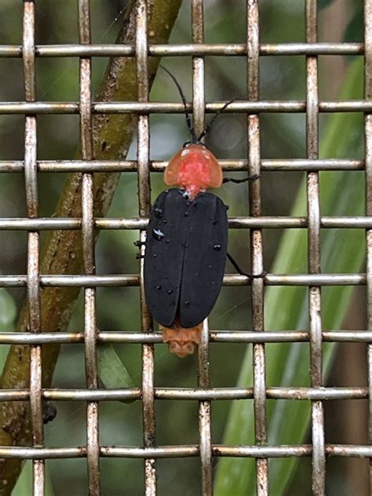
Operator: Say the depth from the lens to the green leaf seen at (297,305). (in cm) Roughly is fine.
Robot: 13 centimeters
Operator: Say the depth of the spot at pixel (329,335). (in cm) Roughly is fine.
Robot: 13 centimeters
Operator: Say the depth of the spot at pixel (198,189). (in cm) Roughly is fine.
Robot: 13 centimeters
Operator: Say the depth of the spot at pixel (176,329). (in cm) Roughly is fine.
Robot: 12 centimeters
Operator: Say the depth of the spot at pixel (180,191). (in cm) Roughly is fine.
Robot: 13 centimeters
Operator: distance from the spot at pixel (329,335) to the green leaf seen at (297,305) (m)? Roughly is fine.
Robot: 0.01 meters
